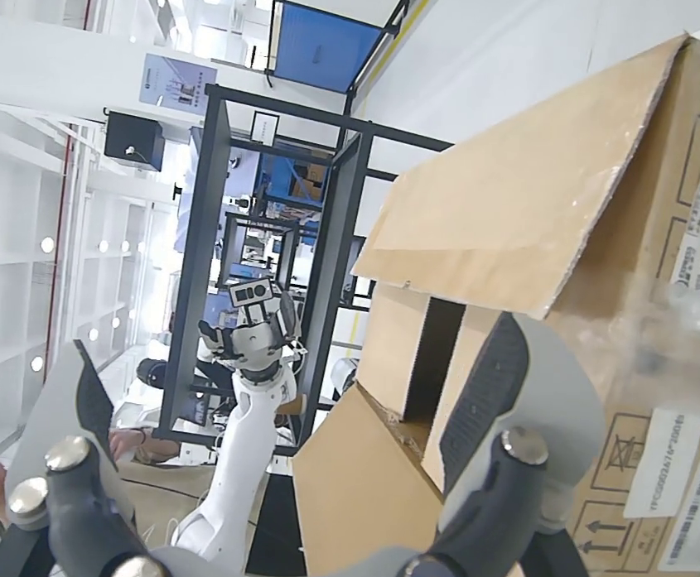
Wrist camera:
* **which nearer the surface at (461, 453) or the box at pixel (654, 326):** surface at (461, 453)
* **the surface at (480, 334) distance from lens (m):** 0.24
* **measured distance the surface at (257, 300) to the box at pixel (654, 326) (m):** 0.50
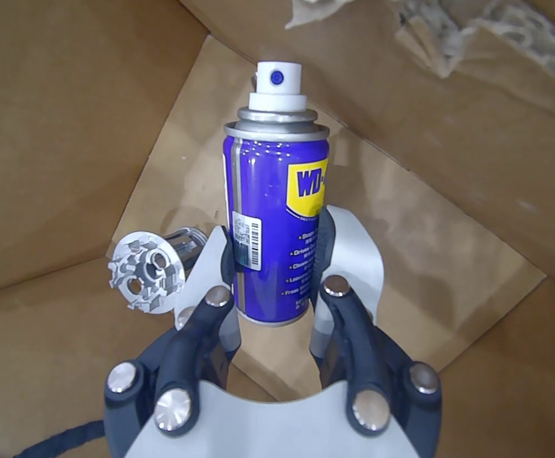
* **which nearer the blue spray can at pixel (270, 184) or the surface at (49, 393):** blue spray can at pixel (270, 184)
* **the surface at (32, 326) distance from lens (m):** 0.18
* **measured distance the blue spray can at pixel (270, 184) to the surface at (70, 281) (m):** 0.22
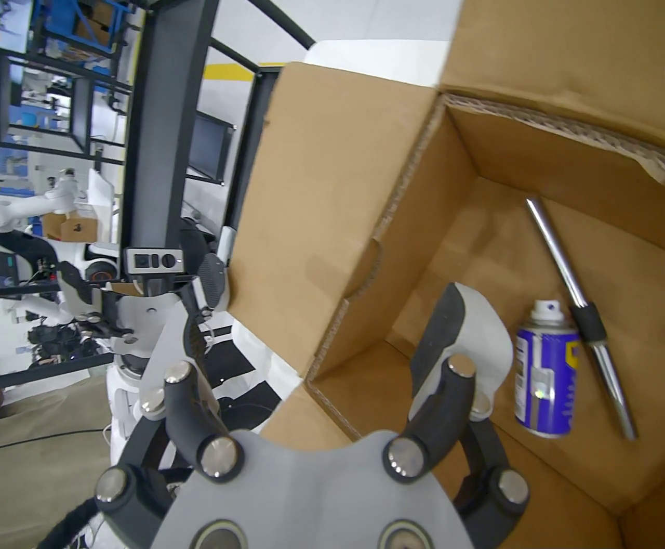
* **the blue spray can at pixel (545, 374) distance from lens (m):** 0.20
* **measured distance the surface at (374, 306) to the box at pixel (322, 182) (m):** 0.12
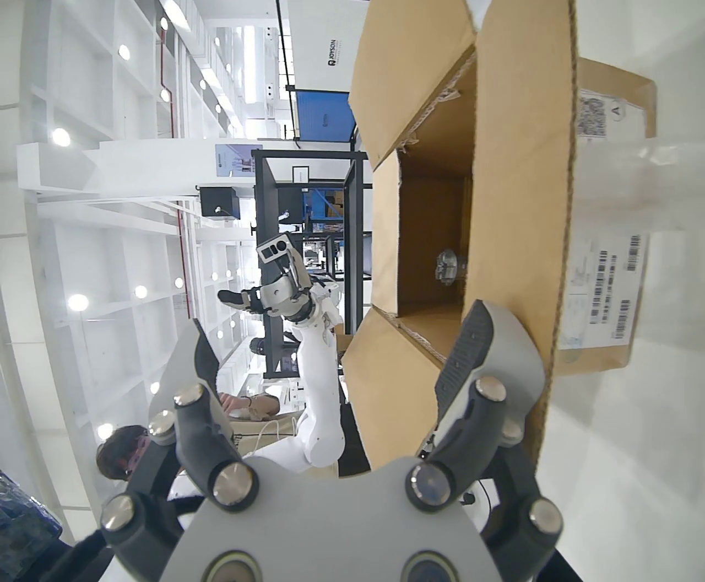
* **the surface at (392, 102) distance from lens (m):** 0.28
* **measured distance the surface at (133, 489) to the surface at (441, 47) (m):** 0.28
